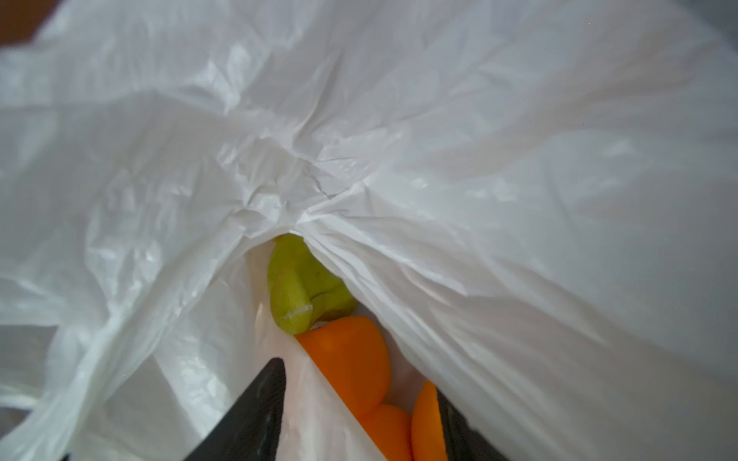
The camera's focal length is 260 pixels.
**Question:** What depth does the camera see the yellow-green fruit at (303, 288) at in centimeters?
**Answer:** 15 cm

**Question:** Which one is closer to the lens, the surface at (271, 357) or the surface at (329, 434), in this image?
**Answer:** The surface at (329, 434)

**Question:** Find the distance between the surface at (329, 434) and the yellow-green fruit at (303, 288). (in centimeters)
**Answer:** 7 cm

**Question:** Along the viewing direction, how far away is the surface at (362, 354) in centimeters?
**Answer:** 15 cm

**Question:** Does the camera see the surface at (286, 445) from a shorter distance than the surface at (228, 431)?
**Answer:** No

**Question:** Give the depth of the surface at (416, 441) relative to the camera. (in centimeters)
**Answer:** 14 cm

**Question:** What is the true 3D distance from the surface at (271, 357) to the surface at (362, 354) in centimeters?
**Answer:** 5 cm

